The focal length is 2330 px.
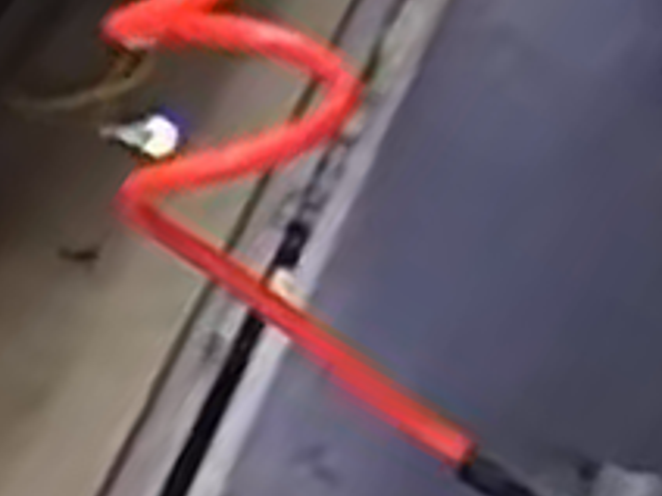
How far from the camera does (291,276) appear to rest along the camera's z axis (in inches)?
32.91

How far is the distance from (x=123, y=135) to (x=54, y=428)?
0.14m

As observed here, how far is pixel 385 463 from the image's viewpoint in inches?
28.92

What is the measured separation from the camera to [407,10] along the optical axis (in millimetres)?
954

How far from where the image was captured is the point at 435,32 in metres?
0.92

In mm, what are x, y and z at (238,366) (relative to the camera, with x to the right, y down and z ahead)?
(-31, 40, 805)

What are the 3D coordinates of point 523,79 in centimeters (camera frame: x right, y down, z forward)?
(7.5, -6.6, 90.8)

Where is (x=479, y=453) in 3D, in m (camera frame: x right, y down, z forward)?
(0.045, 0.062, 0.701)

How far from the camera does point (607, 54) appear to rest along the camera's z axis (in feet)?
3.03

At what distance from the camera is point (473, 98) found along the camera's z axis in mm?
894

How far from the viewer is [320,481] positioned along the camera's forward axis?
0.74 meters

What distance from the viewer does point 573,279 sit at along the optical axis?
2.634 ft

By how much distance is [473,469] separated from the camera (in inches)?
27.76

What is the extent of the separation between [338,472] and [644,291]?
0.13 meters
